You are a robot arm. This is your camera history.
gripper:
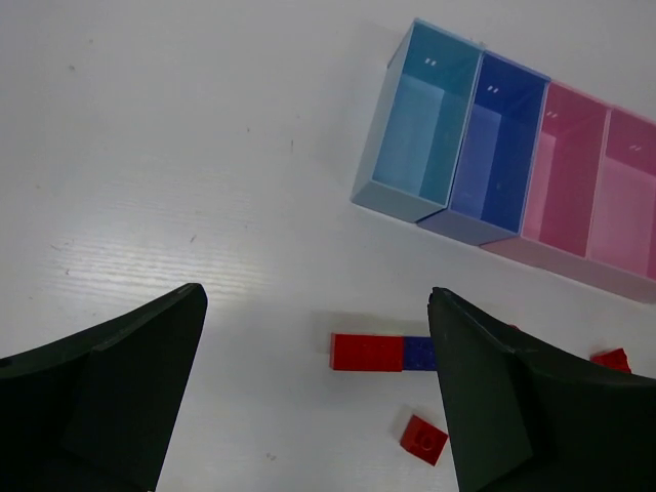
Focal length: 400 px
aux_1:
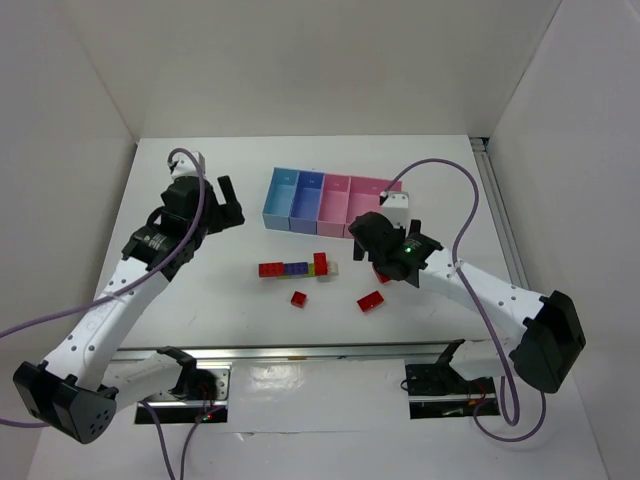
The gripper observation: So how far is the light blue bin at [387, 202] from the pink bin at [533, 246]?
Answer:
approximately 14.5 centimetres
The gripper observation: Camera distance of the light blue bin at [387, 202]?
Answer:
approximately 38.0 centimetres
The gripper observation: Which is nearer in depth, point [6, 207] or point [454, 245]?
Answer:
point [6, 207]
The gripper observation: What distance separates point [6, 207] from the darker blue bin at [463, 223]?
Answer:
approximately 40.7 centimetres
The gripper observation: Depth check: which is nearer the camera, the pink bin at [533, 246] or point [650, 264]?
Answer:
the pink bin at [533, 246]
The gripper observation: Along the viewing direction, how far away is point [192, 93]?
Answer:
approximately 39.1 centimetres
